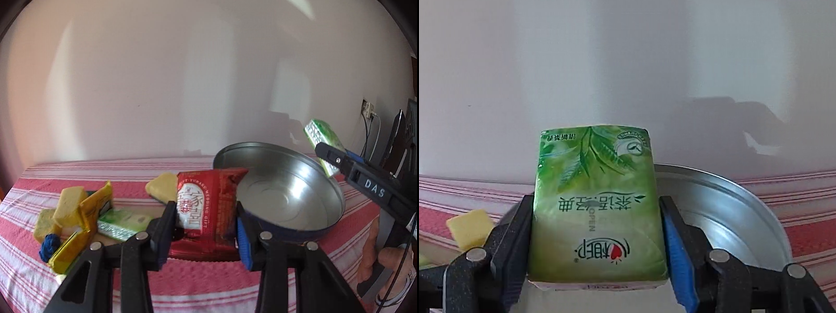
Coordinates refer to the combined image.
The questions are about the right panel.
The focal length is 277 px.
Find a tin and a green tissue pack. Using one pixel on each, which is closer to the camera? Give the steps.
Tin: at (749, 225), depth ≈ 21.8 cm
Green tissue pack: at (597, 212), depth ≈ 10.0 cm
Compare the depths: 10.0 < 21.8
Closer: green tissue pack
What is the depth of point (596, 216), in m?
0.099
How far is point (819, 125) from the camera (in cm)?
32.0
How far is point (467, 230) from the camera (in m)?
0.279
